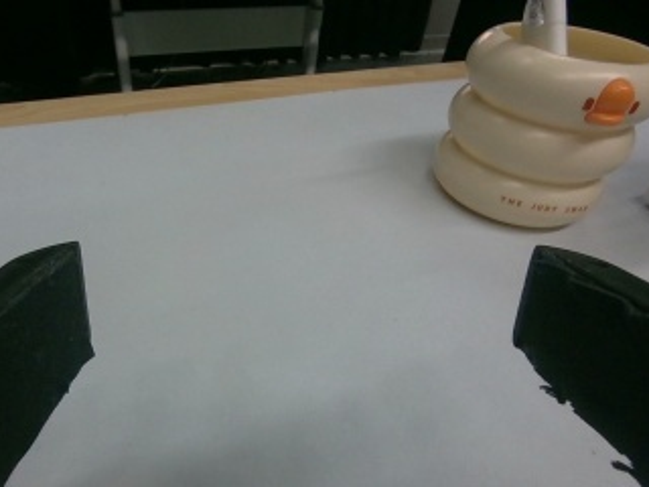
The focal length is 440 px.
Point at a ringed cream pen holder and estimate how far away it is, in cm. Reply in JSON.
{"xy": [548, 110], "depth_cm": 22.4}
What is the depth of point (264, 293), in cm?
21.9
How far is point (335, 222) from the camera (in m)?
0.267
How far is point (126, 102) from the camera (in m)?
0.431
